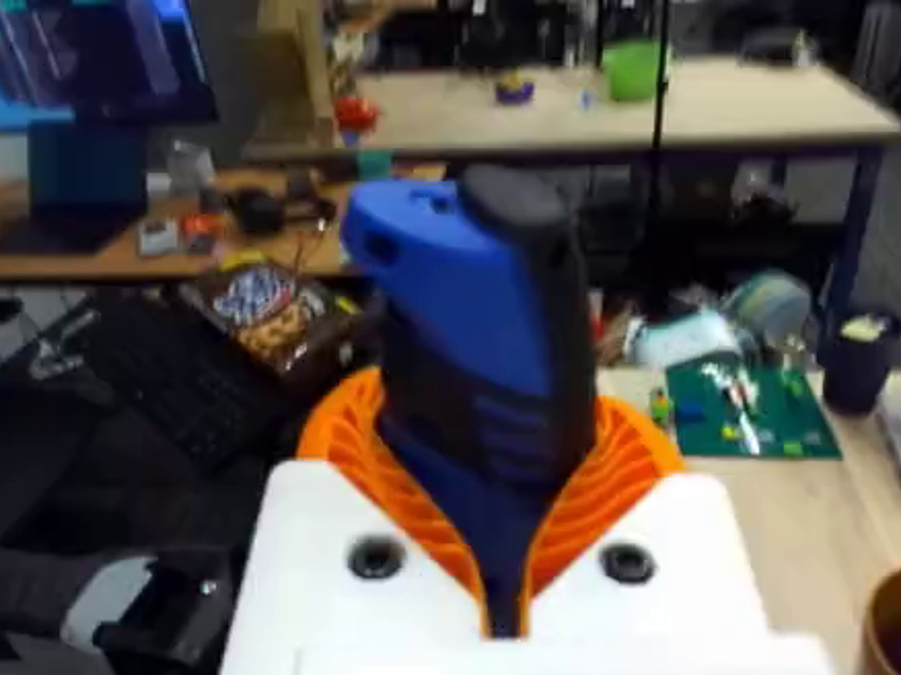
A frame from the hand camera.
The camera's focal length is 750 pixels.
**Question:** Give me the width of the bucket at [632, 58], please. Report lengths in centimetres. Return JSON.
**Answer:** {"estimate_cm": 16.7}

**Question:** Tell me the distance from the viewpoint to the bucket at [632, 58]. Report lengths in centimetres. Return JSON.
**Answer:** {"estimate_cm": 242.5}

